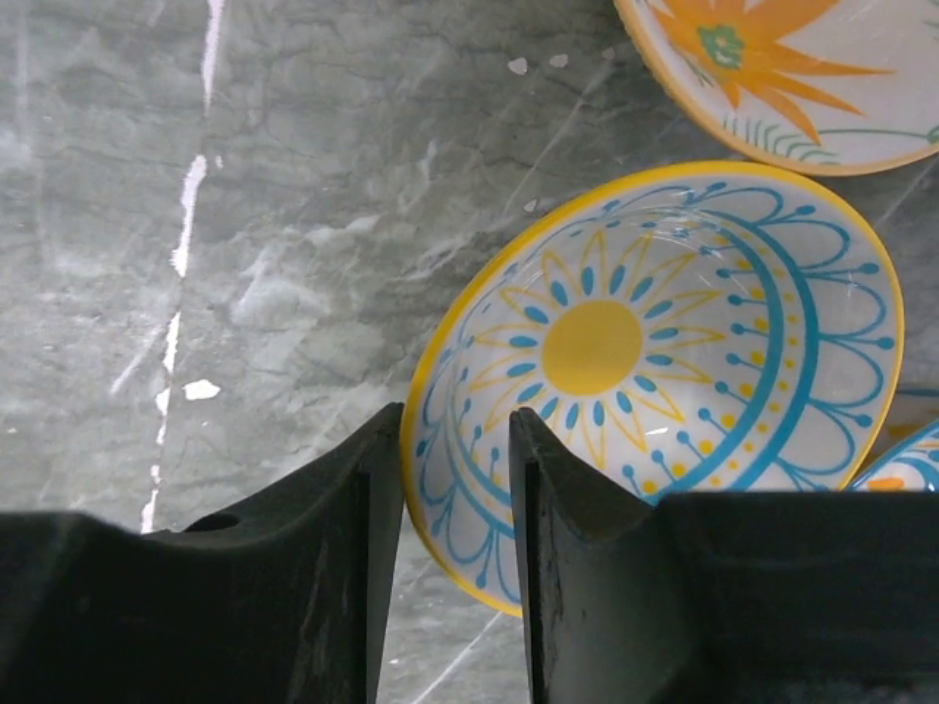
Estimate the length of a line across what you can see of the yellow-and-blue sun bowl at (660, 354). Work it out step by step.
Actual size ≈ 12.4 cm
Edges: (402, 461), (894, 269)
Size in pixels = √((894 − 402)² + (461 − 269)²) = 528 px
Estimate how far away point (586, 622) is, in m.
0.064
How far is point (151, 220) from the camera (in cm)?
14.1
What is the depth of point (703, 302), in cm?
16.3
